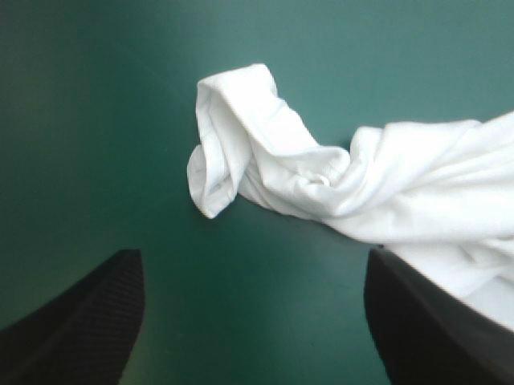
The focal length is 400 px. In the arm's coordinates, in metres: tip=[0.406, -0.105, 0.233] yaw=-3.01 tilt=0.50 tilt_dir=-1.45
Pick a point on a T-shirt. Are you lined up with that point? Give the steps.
T-shirt: pixel (361, 185)
Where the gripper would land: (256, 248)
Gap right in the picture: about 0.070 m
Gap up in the picture: about 0.039 m
Picture right, in the arm's axes = (cos(yaw), sin(yaw)) = (cos(-3.01), sin(-3.01)) = (-0.991, -0.131)
Picture up, in the arm's axes = (-sin(yaw), cos(yaw)) = (0.131, -0.991)
Move = gap right * picture right + gap up * picture up = 0.070 * (-0.991, -0.131) + 0.039 * (0.131, -0.991) = (-0.064, -0.048) m
Target = tip + move = (0.406, -0.105) + (-0.064, -0.048) = (0.342, -0.153) m
Length of the move = sqrt((-0.064)^2 + (-0.048)^2) = 0.080 m
Lined up (within 0.02 m)? 0.080 >= 0.02, so no
